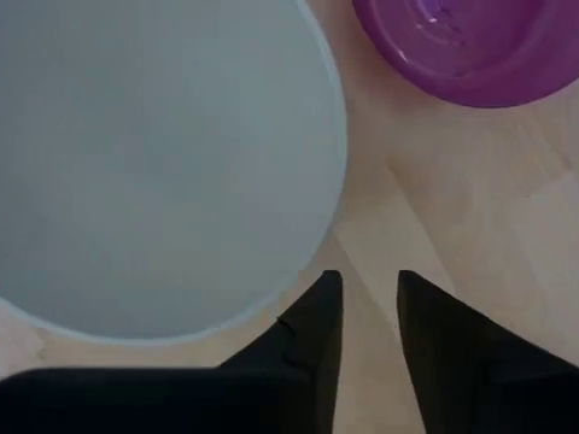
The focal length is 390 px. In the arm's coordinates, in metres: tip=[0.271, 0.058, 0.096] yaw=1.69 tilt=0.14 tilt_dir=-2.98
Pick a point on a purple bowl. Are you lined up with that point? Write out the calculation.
Purple bowl: pixel (490, 53)
Where the gripper would land: (360, 215)
Gap right in the picture ≈ 0.065 m
Gap up in the picture ≈ 0.082 m
Picture right, in the arm's axes = (cos(yaw), sin(yaw)) = (cos(1.69), sin(1.69)) = (-0.119, 0.993)
Picture up, in the arm's axes = (-sin(yaw), cos(yaw)) = (-0.993, -0.119)
Move = gap right · picture right + gap up · picture up = 0.065 · (-0.119, 0.993) + 0.082 · (-0.993, -0.119) = (-0.089, 0.055) m
Target = tip + move = (0.271, 0.058) + (-0.089, 0.055) = (0.182, 0.113) m
Distance to move = √((-0.089)² + 0.055²) = 0.105 m
Lined up (within 0.02 m)? 0.105 ≥ 0.02, so no
